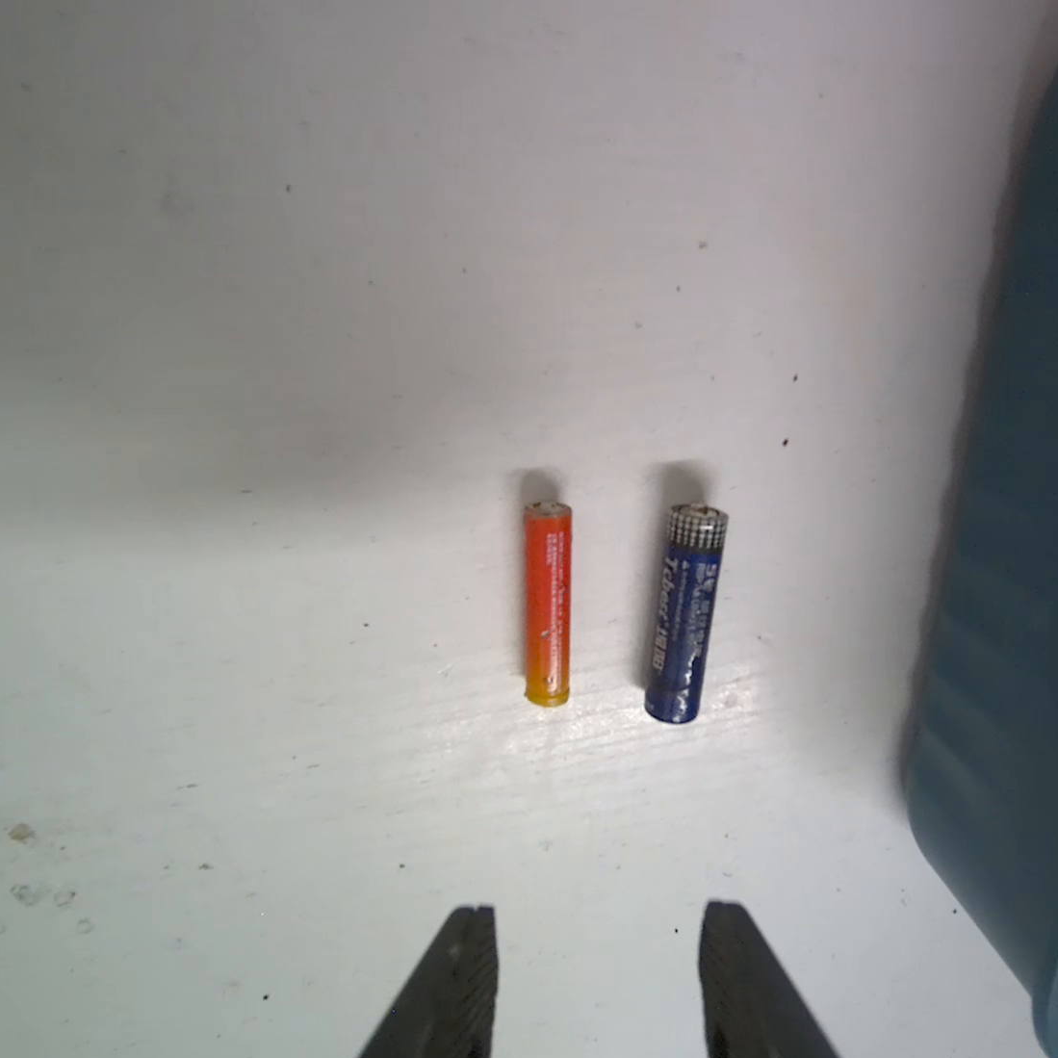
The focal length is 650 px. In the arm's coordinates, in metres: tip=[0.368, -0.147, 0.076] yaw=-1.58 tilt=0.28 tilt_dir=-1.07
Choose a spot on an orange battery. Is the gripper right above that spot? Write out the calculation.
Orange battery: pixel (547, 605)
Spot straight below the gripper: (539, 702)
Gap right in the image ≈ 0.002 m
Gap up in the image ≈ 0.027 m
Image right, in the arm's axes = (cos(yaw), sin(yaw)) = (cos(-1.58), sin(-1.58)) = (-0.009, -1.000)
Image up, in the arm's axes = (-sin(yaw), cos(yaw)) = (1.000, -0.009)
Move = gap right × image right + gap up × image up = 0.002 × (-0.009, -1.000) + 0.027 × (1.000, -0.009) = (0.027, -0.002) m
Goal = tip + move = (0.368, -0.147) + (0.027, -0.002) = (0.395, -0.149) m
Distance to move = √(0.027² + (-0.002)²) = 0.027 m
Lined up (within 0.02 m)? 0.027 ≥ 0.02, so no
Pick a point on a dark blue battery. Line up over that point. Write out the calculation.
Dark blue battery: pixel (685, 614)
Spot straight below the gripper: (539, 702)
Gap right in the image ≈ 0.032 m
Gap up in the image ≈ 0.023 m
Image right, in the arm's axes = (cos(yaw), sin(yaw)) = (cos(-1.58), sin(-1.58)) = (-0.009, -1.000)
Image up, in the arm's axes = (-sin(yaw), cos(yaw)) = (1.000, -0.009)
Move = gap right × image right + gap up × image up = 0.032 × (-0.009, -1.000) + 0.023 × (1.000, -0.009) = (0.023, -0.032) m
Goal = tip + move = (0.368, -0.147) + (0.023, -0.032) = (0.391, -0.179) m
Distance to move = √(0.023² + (-0.032)²) = 0.039 m
Lined up to begin with (within 0.02 m)? 0.039 ≥ 0.02, so no
